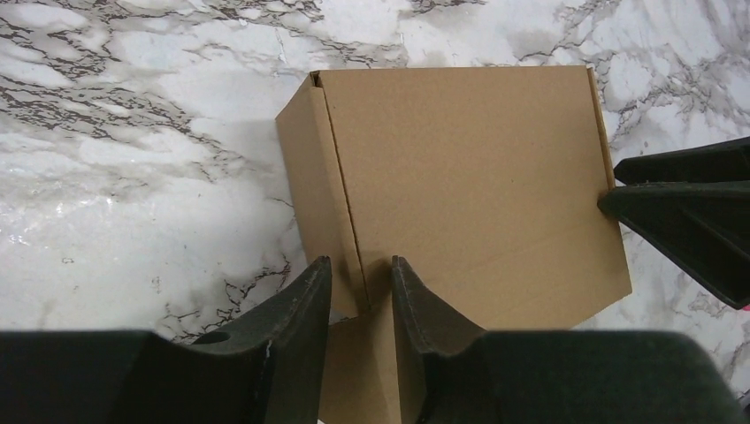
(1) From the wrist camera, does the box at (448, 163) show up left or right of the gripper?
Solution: Right, that's it.
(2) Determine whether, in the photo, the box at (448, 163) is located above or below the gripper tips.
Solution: The box at (448, 163) appears above the gripper tips in the photo.
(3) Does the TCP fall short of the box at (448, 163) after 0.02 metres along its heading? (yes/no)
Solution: Yes.
